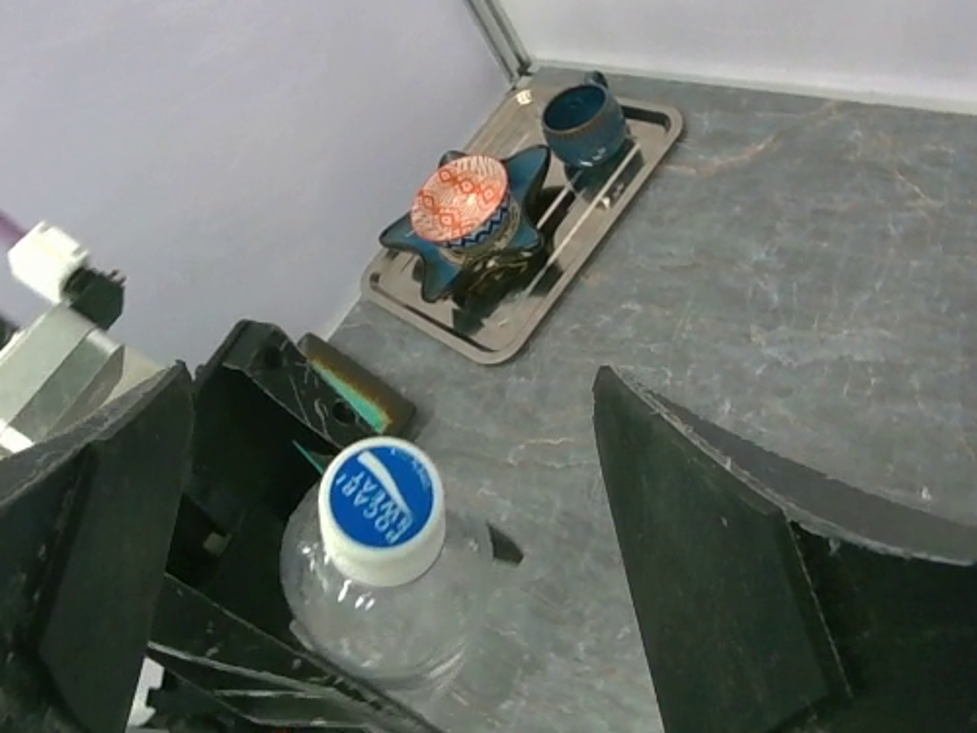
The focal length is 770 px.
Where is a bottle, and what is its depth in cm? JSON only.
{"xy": [387, 573], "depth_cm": 18.0}
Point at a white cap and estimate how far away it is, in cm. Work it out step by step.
Location: (382, 499)
Opposite edges: (382, 438), (382, 585)
Span in pixels = 585 - 438 = 147 px
Real span ~ 3.4 cm
Distance from the camera = focal length * real span / span in pixels = 770 * 3.4 / 147 = 17.8 cm
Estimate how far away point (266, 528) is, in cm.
27.9
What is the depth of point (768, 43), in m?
0.76
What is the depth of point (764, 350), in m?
0.62
